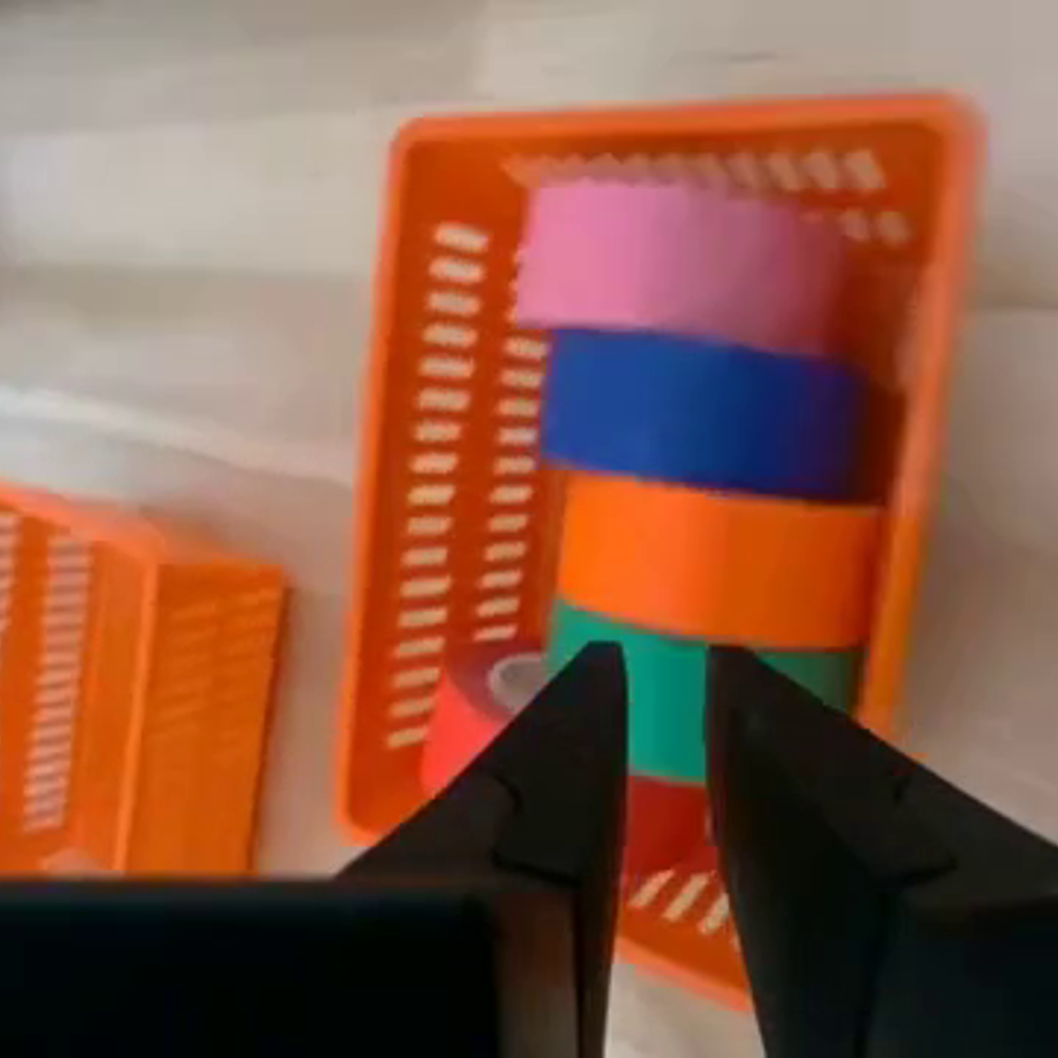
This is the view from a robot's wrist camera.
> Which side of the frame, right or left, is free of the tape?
Left
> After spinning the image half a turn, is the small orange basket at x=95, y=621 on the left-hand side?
No
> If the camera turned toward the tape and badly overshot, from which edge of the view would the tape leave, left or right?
Left
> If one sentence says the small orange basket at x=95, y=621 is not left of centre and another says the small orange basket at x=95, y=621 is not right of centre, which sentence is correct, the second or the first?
The second
